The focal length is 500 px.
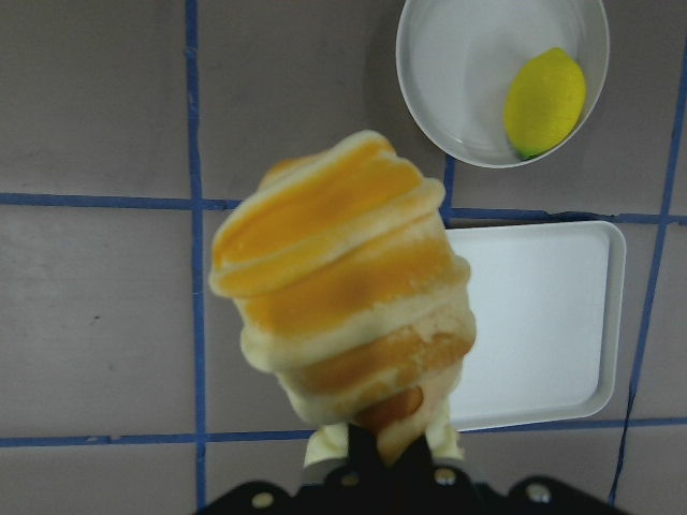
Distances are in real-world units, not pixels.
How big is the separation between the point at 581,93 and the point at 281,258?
38.8 centimetres

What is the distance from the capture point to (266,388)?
507 mm

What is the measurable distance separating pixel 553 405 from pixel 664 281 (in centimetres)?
18.2

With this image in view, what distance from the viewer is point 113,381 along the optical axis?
484 mm

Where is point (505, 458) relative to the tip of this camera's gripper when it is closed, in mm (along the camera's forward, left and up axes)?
(404, -166, -173)

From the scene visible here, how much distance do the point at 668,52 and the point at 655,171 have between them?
11.6 cm

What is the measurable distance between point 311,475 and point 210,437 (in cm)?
42.8

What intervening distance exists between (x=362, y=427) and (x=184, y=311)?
1.232 ft

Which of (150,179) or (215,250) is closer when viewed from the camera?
(215,250)

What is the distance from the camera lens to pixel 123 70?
426mm

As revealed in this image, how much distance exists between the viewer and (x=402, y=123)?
46.7 cm

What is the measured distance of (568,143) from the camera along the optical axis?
0.492 m

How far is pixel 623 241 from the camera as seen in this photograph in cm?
51.5

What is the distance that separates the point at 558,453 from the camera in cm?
57.2

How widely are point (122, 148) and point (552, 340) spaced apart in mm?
470

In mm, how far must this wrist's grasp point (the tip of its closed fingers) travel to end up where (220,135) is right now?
357

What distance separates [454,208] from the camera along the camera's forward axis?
19.38 inches

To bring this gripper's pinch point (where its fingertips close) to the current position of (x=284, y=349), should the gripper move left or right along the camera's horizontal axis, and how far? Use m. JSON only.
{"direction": "left", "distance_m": 0.027}

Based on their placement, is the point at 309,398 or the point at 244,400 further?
the point at 244,400

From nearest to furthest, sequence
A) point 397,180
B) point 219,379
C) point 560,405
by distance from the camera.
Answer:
point 397,180 → point 219,379 → point 560,405

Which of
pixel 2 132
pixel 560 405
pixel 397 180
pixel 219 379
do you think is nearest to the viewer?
pixel 397 180

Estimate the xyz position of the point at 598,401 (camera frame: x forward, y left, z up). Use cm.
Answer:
(55.7, -28.0, -16.6)

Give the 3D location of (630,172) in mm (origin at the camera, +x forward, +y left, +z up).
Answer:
(508, -288, 84)

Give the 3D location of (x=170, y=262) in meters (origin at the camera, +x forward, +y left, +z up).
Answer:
(0.467, 0.169, -0.008)

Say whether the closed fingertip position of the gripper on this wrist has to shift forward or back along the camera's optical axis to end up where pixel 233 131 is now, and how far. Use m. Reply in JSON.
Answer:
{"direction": "forward", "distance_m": 0.289}

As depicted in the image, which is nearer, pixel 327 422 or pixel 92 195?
pixel 327 422

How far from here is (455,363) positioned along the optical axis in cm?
13.3
